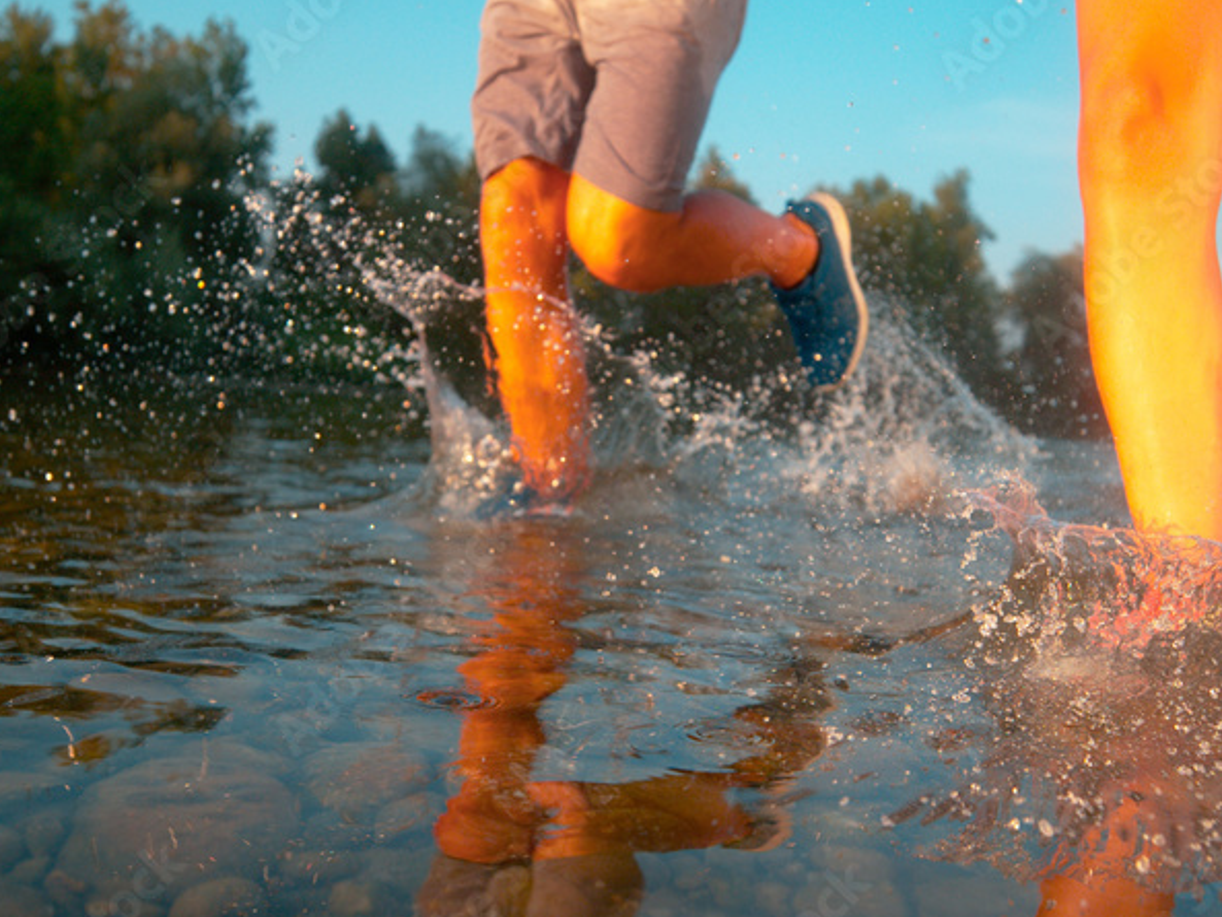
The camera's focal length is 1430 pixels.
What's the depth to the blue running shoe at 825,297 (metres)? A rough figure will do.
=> 1.76 m.
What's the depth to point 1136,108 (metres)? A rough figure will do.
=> 0.98 m.
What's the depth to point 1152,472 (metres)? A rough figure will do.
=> 0.95 m.
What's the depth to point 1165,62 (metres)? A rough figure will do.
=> 0.97 m.
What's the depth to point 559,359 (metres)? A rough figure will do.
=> 1.63 m.
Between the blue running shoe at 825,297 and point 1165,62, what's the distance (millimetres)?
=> 798 mm.
